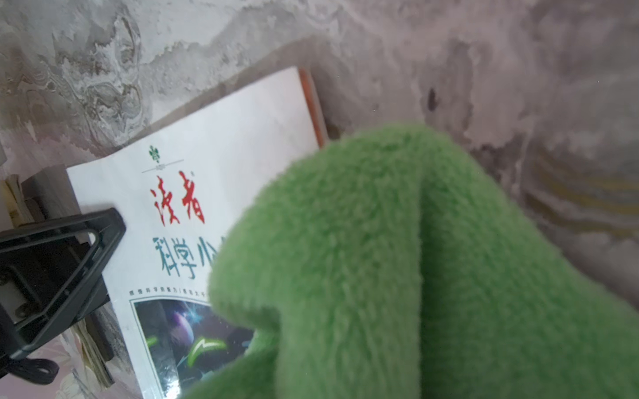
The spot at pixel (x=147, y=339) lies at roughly 0.219 m from the camera.
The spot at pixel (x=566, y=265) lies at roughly 0.057 m from the camera.
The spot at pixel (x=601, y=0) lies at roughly 0.047 m from the camera.
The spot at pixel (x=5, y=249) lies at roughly 0.191 m from the camera.
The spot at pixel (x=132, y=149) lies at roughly 0.161 m from the camera.
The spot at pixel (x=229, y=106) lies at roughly 0.106 m from the camera.
